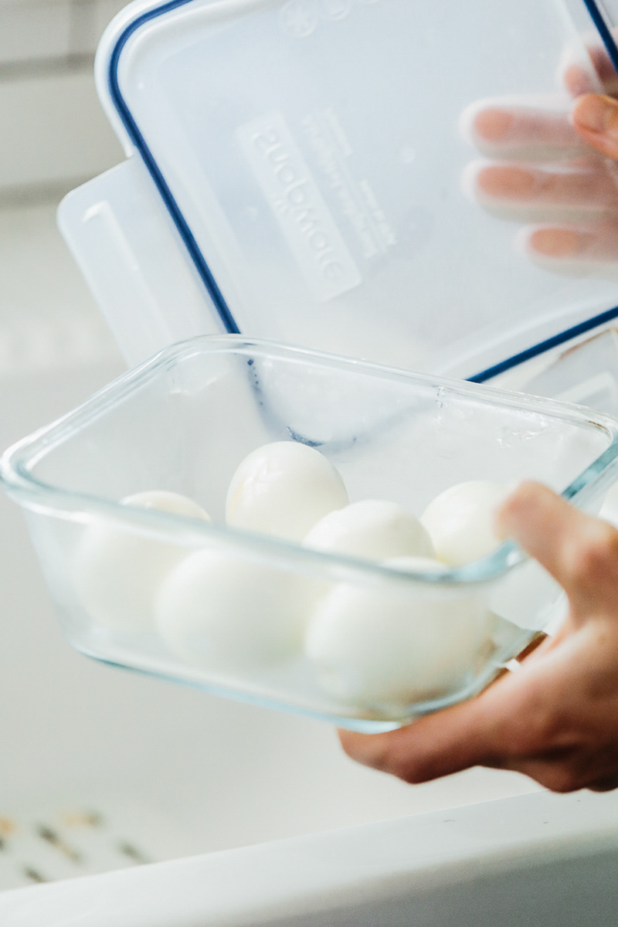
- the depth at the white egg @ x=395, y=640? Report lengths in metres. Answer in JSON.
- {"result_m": 0.388}
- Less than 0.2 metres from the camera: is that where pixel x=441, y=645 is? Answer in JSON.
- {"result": false}
